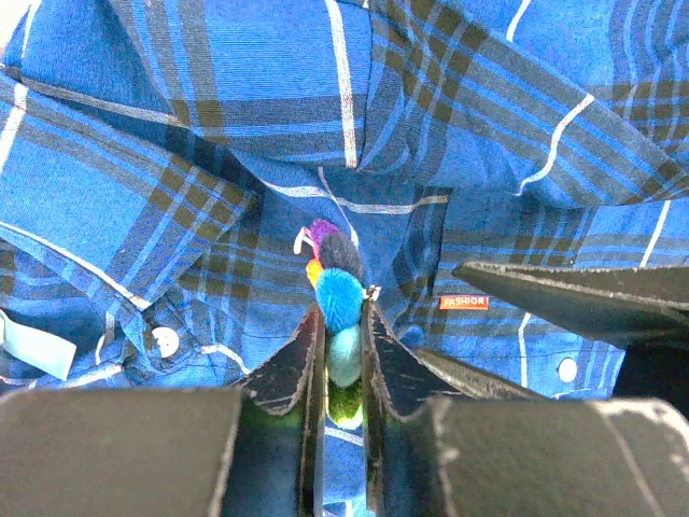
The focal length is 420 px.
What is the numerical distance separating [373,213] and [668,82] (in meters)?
0.13

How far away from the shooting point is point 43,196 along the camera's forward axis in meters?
0.13

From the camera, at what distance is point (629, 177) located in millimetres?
173

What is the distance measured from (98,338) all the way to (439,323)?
0.479ft

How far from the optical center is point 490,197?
0.601 ft

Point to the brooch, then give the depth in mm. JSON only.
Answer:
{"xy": [341, 294], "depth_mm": 114}

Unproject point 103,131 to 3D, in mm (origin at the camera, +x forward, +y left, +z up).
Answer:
(127, 75, 39)

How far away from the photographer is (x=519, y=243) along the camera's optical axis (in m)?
0.19

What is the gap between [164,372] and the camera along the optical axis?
16.7 cm

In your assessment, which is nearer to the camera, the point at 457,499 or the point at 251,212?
the point at 457,499

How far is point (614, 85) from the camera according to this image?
166 millimetres

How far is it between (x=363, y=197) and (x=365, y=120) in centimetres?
4.0

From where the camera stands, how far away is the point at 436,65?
137 mm

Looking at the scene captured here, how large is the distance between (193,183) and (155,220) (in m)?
0.02

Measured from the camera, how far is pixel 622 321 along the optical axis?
0.471 ft

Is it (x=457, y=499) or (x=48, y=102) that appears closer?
(x=457, y=499)

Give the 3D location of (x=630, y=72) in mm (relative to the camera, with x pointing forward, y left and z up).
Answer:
(166, -111, 75)

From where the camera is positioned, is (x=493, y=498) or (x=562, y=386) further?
(x=562, y=386)
